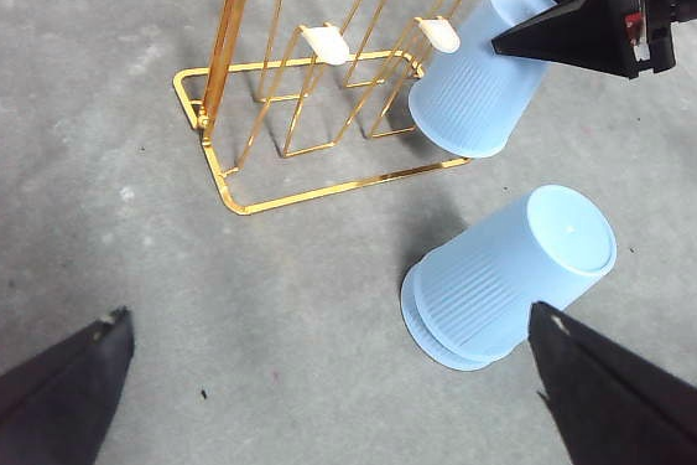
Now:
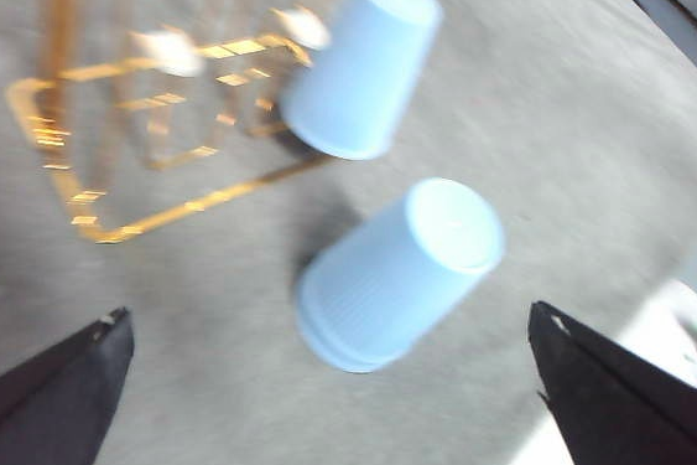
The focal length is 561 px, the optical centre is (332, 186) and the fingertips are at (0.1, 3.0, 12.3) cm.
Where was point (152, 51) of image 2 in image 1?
[312, 42]
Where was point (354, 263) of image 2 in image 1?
[465, 258]
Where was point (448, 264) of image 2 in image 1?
[564, 264]
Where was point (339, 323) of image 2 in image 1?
[443, 318]
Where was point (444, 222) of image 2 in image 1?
[560, 224]
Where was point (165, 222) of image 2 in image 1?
[292, 203]
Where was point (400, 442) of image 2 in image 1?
[492, 442]
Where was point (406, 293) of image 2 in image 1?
[517, 290]
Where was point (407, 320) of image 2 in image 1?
[514, 319]
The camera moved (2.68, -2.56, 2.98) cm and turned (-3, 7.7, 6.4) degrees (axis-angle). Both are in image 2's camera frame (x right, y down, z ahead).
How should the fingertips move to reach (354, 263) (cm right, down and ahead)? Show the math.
Match in image 1: (465, 258)
Lens distortion: small
With the camera's turn undone = (465, 258) rotated by (3, -7.7, -6.4) degrees = (392, 216)
Parallax in y = 216 − 263 = -47 px
Pixels from centre = 216 − 186 = 30 px
Depth = (focal length × move down − pixels from centre × move ahead) / parallax = (561 × (-2.56) − 30 × 2.98) / (-47) = (-1436.16 − 89.4) / (-47) = -1525.56 / (-47) = 32.5 cm
Right of the camera = (x − centre x) × depth / focal length = (354 − 332) × 32.5 / 561 = 1.3 cm
Down from the camera = (y − centre y) × depth / focal length = (263 − 186) × 32.5 / 561 = 4.5 cm
From the fingertips = (right, down, depth) − fingertips = (1.3, 4.5, 32.5) − (0.1, 3.0, 12.3) = (1.2, 1.5, 20.2) cm
Is that point where the fingertips would close? no
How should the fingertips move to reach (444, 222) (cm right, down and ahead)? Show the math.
Match in image 1: (560, 224)
Lens distortion: small
With the camera's turn undone = (560, 224) rotated by (3, -7.7, -6.4) degrees = (477, 173)
Parallax in y = 173 − 222 = -49 px
Pixels from centre = 173 − 186 = -13 px
Depth = (focal length × move down − pixels from centre × move ahead) / parallax = (561 × (-2.56) − (-13) × 2.98) / (-49) = (-1436.16 − (-38.74)) / (-49) = -1397.42 / (-49) = 28.5 cm
Right of the camera = (x − centre x) × depth / focal length = (444 − 332) × 28.5 / 561 = 5.7 cm
Down from the camera = (y − centre y) × depth / focal length = (222 − 186) × 28.5 / 561 = 1.8 cm
From the fingertips = (right, down, depth) − fingertips = (5.7, 1.8, 28.5) − (0.1, 3.0, 12.3) = (5.6, -1.2, 16.2) cm
Is that point where the fingertips would close? no
